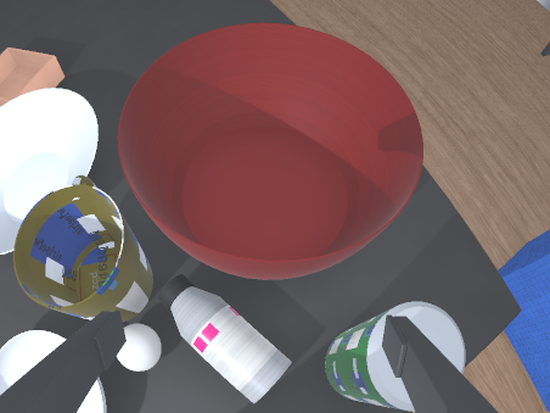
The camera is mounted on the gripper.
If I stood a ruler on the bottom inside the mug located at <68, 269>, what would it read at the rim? 9.5 cm
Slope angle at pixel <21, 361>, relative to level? 47 deg
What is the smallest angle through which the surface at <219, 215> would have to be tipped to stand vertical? 90 deg
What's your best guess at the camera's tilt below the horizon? 63 deg
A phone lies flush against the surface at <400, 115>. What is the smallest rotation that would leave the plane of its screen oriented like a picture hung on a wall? 3 deg
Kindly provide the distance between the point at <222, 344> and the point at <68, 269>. 15.8 cm
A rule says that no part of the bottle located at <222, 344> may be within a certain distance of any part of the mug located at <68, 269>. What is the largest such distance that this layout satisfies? 1.4 cm
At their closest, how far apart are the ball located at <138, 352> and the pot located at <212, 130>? 7.1 cm
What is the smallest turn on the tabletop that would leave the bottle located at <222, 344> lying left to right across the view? 42 deg
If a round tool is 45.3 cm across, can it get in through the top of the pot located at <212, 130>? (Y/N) N
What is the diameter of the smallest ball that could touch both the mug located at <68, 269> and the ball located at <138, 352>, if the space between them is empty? 0.8 cm
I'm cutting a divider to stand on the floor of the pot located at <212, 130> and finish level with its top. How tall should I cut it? 11.8 cm
